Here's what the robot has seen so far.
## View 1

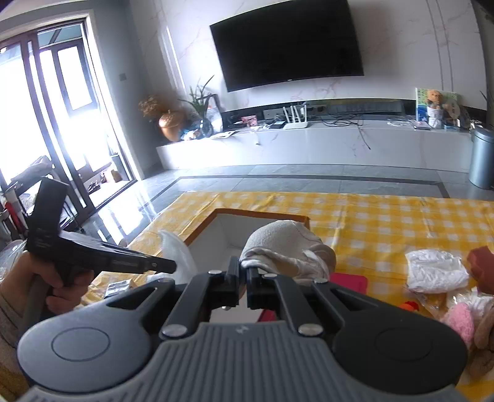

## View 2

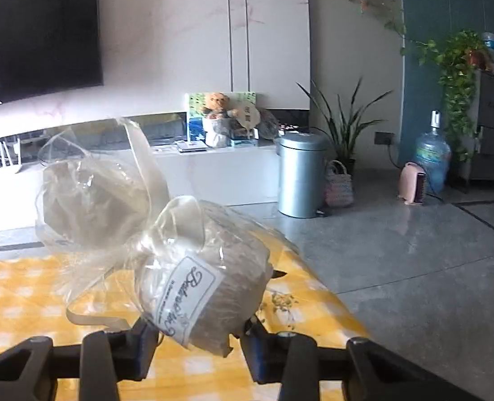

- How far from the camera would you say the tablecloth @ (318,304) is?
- roughly 0.41 metres
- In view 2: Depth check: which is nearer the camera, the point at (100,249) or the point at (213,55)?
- the point at (100,249)
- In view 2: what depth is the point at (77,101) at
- roughly 1.60 metres
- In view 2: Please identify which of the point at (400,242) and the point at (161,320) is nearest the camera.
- the point at (161,320)
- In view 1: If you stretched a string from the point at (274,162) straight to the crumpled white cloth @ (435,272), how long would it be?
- roughly 1.74 metres
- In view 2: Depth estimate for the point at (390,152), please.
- roughly 2.29 metres
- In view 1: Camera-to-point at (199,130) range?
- roughly 2.22 metres
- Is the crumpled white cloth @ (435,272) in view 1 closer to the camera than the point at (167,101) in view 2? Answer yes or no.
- yes
